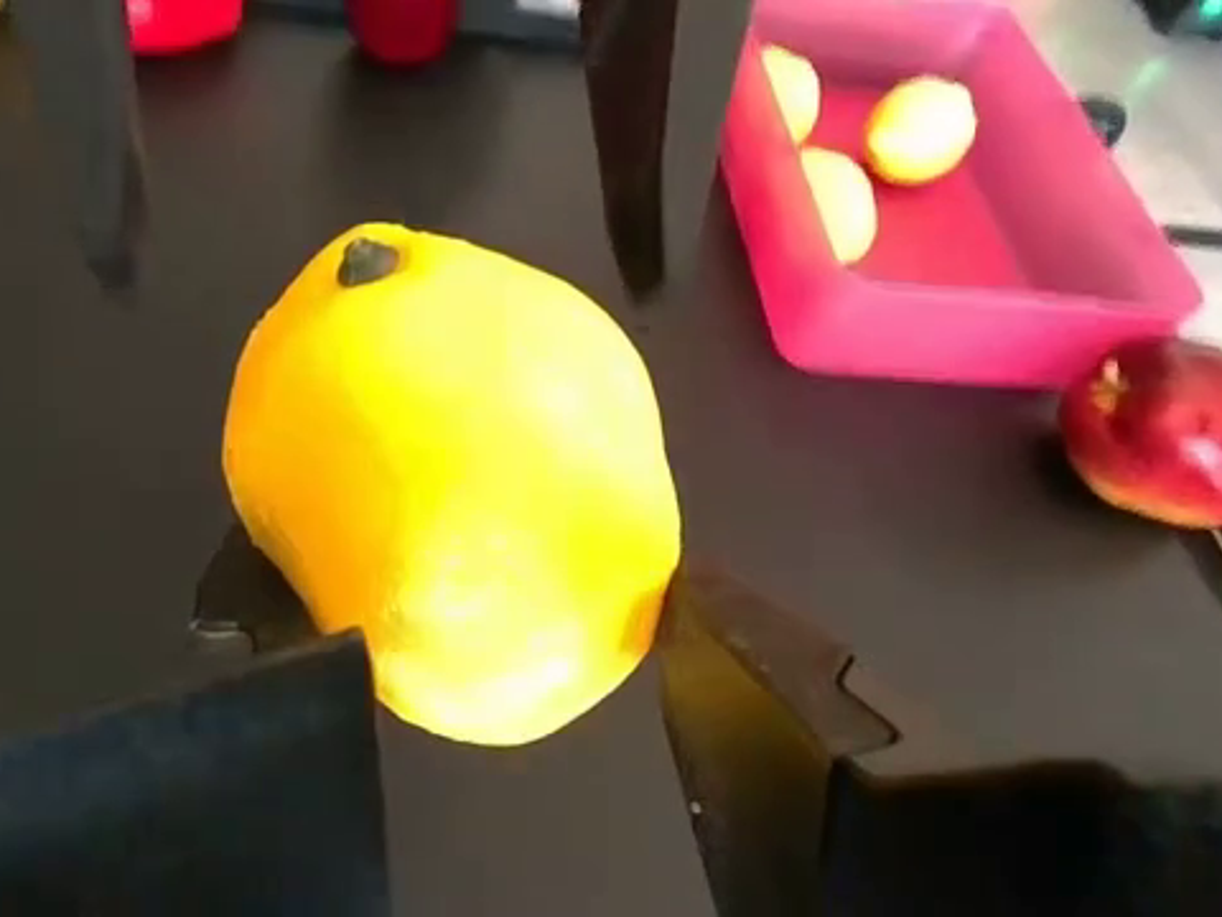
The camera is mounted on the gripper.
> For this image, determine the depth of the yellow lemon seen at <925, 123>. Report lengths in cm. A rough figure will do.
~47 cm
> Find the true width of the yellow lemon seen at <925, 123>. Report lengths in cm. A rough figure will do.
~6 cm
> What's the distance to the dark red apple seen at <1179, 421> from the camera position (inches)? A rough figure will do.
~14 in
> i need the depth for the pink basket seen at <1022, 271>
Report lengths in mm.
~471 mm
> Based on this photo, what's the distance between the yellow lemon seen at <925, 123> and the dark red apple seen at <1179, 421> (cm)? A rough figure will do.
~22 cm
